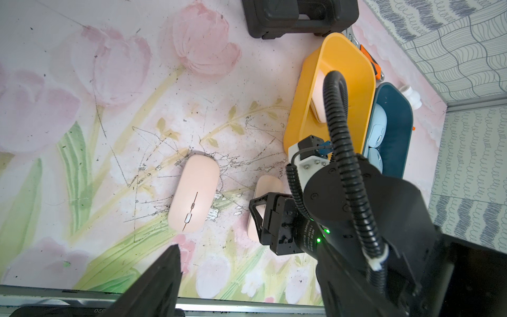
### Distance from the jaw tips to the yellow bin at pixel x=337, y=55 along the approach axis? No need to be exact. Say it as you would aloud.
three hundred fifty-one millimetres

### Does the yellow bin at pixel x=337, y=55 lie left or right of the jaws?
right

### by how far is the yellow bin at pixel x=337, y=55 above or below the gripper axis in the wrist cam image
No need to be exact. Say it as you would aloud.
up by ninety-four millimetres

